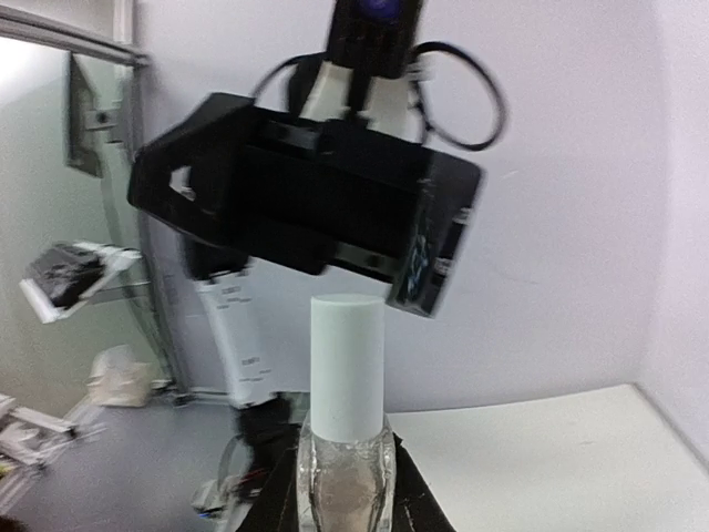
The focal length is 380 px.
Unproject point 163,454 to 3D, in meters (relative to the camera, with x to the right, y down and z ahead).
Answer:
(-0.352, 0.361, 0.616)

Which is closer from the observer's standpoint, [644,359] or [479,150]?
[479,150]

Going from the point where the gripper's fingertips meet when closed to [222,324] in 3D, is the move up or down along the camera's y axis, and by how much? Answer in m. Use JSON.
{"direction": "down", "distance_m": 0.028}

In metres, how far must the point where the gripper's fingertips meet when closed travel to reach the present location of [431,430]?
0.65

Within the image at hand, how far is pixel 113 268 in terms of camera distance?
1.852ft

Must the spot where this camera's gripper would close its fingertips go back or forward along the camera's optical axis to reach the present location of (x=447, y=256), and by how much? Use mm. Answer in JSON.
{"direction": "forward", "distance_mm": 54}

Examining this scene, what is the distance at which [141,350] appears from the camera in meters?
0.78

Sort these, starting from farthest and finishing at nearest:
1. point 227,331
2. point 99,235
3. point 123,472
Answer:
1. point 99,235
2. point 123,472
3. point 227,331

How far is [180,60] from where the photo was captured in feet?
1.99

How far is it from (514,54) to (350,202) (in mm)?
609

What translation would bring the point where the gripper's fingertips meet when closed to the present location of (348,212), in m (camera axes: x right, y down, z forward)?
(-0.001, -0.076, 0.077)

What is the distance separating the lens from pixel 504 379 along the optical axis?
2.412 feet

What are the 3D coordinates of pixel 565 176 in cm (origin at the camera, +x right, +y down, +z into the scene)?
(40.7, -16.7, 61.7)

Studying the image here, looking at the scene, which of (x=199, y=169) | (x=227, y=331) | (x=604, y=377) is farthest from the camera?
(x=604, y=377)

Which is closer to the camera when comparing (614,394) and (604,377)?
(614,394)

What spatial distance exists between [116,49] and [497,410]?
100.1cm

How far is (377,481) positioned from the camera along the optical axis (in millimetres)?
70

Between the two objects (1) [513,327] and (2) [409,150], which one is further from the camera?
(1) [513,327]

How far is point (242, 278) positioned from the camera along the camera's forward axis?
20.52 inches

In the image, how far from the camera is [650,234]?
624mm

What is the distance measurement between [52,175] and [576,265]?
129.9cm

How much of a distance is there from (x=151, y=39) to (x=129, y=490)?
84.6 centimetres

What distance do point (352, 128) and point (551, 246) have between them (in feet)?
2.07

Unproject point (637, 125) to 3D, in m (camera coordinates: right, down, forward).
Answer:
(0.579, -0.281, 0.571)

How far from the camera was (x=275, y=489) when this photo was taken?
7.0cm

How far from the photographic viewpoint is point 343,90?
0.713 ft

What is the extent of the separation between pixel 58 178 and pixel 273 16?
726mm
